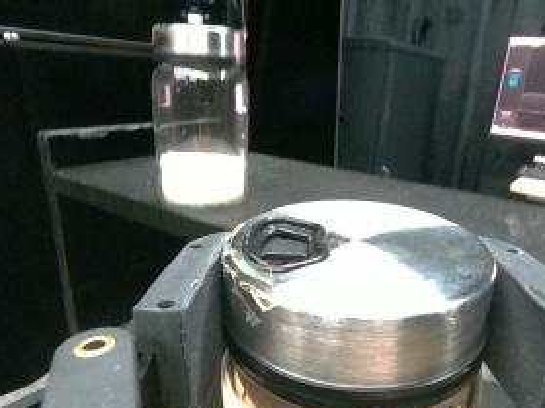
1. gripper aperture needed for the jar at (x=198, y=79)?
(A) 5.7 centimetres
(B) 3.7 centimetres
(A) 5.7 centimetres
2. What's the end-to-end length of the jar at (x=198, y=79)?
(A) 18.0 centimetres
(B) 10.3 centimetres
(B) 10.3 centimetres
3. Estimate the camera's range to the jar at (x=198, y=79).
(A) 24.6 centimetres
(B) 36.9 centimetres
(A) 24.6 centimetres
